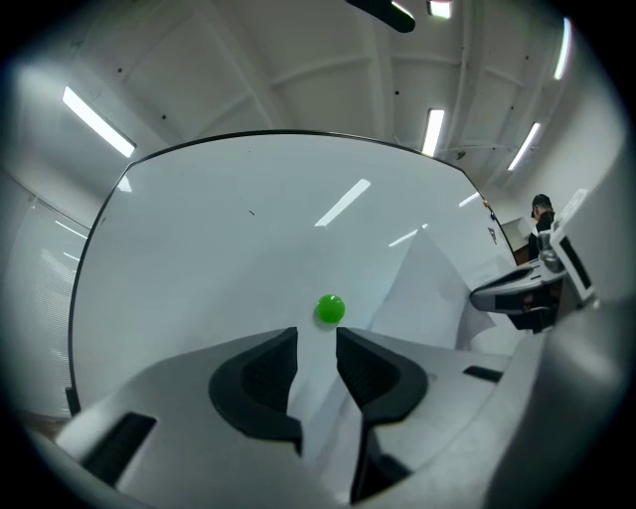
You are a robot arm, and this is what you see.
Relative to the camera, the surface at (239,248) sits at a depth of 16.9 cm.
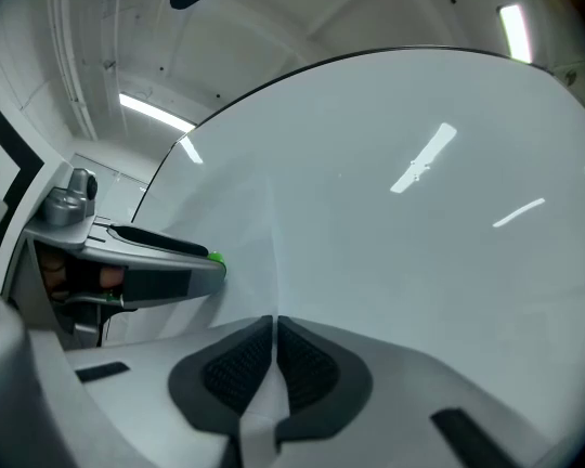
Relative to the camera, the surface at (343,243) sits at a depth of 10.9 cm.
